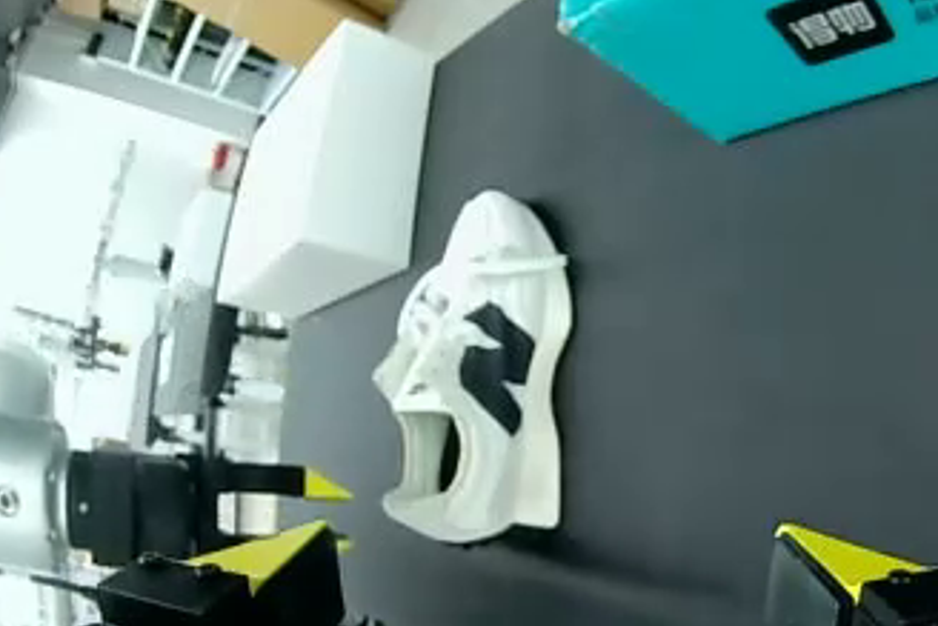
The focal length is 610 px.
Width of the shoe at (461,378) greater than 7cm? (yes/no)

Yes

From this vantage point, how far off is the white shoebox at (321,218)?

Approximately 60.7cm

